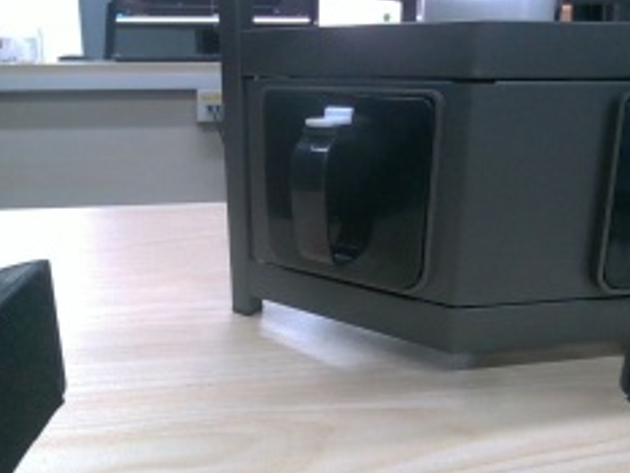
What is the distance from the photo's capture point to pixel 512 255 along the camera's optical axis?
23.0cm

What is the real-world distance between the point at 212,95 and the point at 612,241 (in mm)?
1409

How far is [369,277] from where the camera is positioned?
0.810 ft

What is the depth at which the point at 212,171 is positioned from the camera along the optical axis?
160.2 cm

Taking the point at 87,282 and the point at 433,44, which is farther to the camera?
the point at 87,282

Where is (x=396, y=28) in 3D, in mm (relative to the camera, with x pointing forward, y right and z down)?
(217, 29, -76)

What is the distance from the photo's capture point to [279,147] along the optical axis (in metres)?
0.253

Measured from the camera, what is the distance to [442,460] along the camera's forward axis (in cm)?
19.0

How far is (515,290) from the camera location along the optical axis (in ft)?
0.770

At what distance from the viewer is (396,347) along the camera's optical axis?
0.891 ft

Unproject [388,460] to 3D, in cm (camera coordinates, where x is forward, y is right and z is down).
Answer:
(18.8, 2.3, 7.2)

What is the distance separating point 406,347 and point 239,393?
8.5 centimetres

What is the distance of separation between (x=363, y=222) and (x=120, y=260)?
20.5 centimetres

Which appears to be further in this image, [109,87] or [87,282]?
[109,87]

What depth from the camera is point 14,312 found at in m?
0.079

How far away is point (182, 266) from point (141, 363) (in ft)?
0.441

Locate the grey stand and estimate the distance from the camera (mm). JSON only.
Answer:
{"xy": [523, 187], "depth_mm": 223}

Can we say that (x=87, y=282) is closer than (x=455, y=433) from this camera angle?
No
